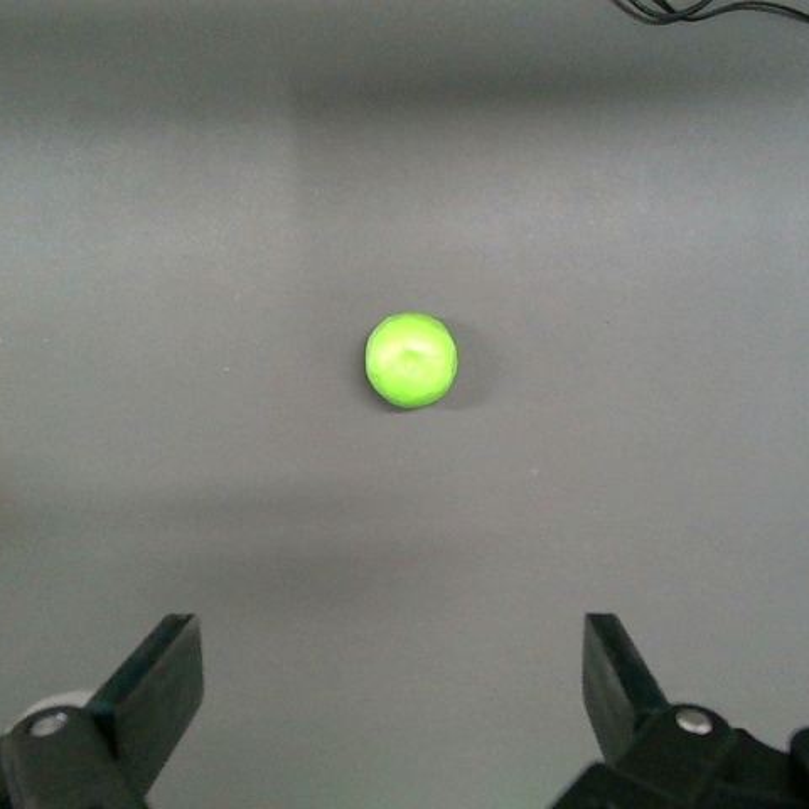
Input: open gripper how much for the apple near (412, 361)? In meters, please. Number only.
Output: 0.075
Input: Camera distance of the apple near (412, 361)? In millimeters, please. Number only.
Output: 513
